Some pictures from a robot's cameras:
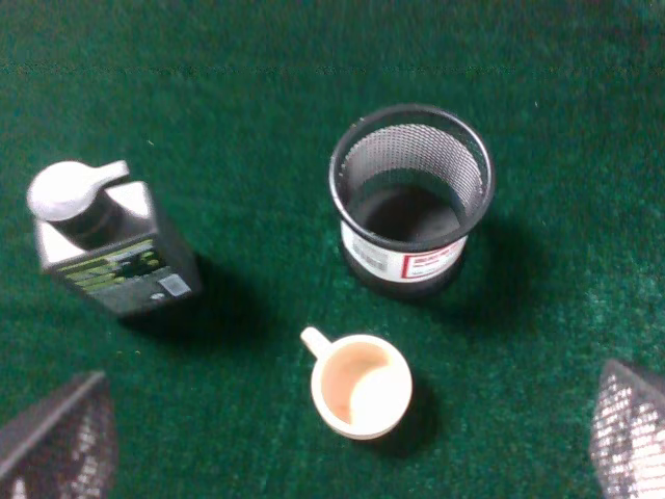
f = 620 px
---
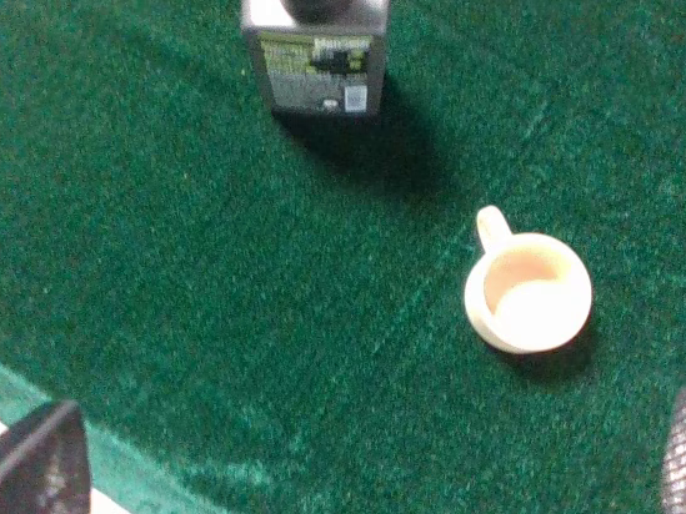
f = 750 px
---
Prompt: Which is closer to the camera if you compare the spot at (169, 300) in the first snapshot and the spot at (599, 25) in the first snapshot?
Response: the spot at (169, 300) in the first snapshot

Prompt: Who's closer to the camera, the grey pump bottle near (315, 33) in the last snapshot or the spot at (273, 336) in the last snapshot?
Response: the grey pump bottle near (315, 33) in the last snapshot

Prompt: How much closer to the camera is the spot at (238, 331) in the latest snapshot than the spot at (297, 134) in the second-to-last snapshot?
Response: 72 mm

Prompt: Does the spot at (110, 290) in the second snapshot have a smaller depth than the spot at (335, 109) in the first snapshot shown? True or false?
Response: true

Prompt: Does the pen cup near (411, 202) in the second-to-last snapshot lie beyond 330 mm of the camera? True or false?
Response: true

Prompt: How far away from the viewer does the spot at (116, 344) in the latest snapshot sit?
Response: approximately 395 mm

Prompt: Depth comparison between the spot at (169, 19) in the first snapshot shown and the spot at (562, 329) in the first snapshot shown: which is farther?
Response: the spot at (169, 19) in the first snapshot shown

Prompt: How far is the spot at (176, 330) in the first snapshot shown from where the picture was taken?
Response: approximately 415 mm

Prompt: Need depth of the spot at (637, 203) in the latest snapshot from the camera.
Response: approximately 410 mm

